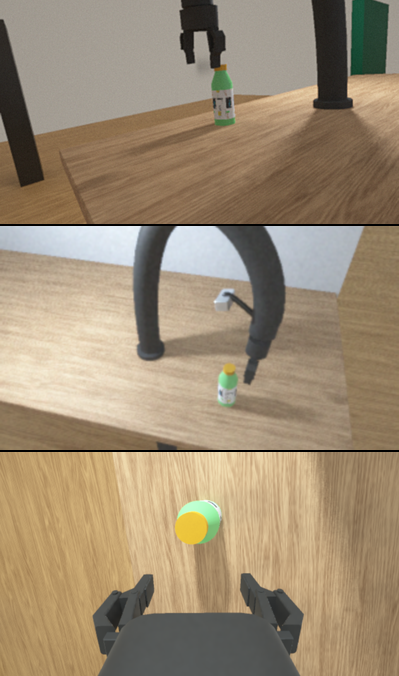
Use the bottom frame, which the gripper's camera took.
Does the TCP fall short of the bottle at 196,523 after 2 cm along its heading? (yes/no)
No

